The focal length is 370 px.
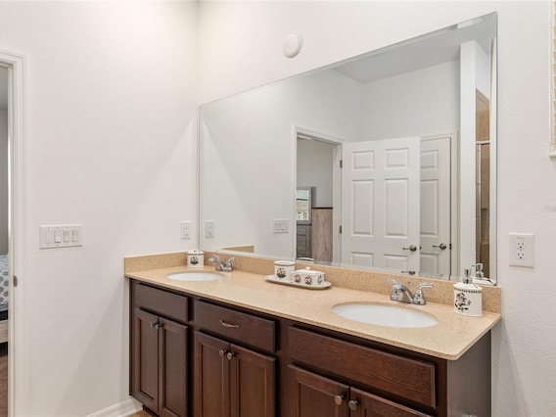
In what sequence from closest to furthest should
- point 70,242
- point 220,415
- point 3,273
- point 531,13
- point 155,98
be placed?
point 531,13
point 220,415
point 70,242
point 155,98
point 3,273

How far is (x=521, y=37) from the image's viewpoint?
1336 mm

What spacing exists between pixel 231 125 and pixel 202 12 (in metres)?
0.85

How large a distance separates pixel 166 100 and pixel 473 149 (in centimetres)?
183

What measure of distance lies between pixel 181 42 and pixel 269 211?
132 cm

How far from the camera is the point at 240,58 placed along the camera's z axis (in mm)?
2323

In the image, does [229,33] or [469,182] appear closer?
[469,182]

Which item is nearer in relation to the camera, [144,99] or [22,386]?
[22,386]

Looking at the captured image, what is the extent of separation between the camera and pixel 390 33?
1667 mm

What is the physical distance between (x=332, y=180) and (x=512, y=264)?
0.90 meters

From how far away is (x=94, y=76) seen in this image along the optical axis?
2.06 m

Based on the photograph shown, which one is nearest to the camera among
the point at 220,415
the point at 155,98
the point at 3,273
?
the point at 220,415

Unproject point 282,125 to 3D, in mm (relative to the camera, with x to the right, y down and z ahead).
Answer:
(25, -497, 2197)

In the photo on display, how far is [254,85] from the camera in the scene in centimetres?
226

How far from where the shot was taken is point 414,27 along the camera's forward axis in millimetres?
1596

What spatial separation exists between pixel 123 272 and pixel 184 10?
70.7 inches

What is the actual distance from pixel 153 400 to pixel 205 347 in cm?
62

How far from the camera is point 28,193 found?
5.90ft

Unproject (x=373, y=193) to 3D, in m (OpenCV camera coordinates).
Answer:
(0.46, -0.07, 1.80)

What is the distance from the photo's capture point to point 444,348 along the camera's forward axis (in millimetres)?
1035

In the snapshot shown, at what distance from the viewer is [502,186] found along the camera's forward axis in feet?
4.54

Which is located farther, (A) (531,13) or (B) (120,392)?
(B) (120,392)

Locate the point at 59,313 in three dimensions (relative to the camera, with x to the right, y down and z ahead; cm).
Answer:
(-117, 56, 192)
